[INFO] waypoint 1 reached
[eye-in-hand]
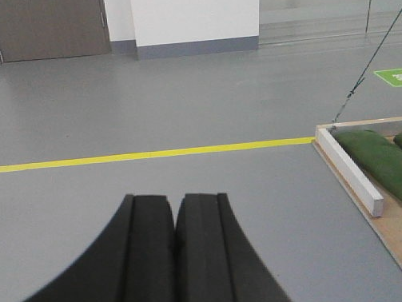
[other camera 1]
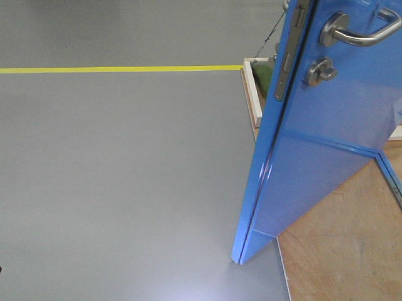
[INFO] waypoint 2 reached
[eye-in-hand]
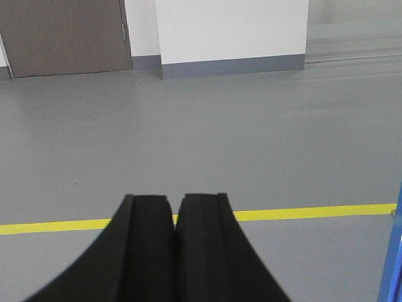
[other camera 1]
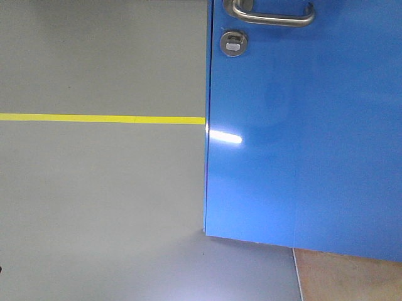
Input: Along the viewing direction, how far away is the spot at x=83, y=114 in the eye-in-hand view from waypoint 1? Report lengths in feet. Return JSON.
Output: {"result_ft": 7.3}
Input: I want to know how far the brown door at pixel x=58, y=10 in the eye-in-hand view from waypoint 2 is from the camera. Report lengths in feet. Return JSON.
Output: {"result_ft": 8.5}
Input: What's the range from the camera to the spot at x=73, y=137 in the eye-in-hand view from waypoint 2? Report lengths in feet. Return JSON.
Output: {"result_ft": 6.6}
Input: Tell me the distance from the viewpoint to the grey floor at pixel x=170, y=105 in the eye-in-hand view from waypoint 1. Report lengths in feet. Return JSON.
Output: {"result_ft": 7.4}
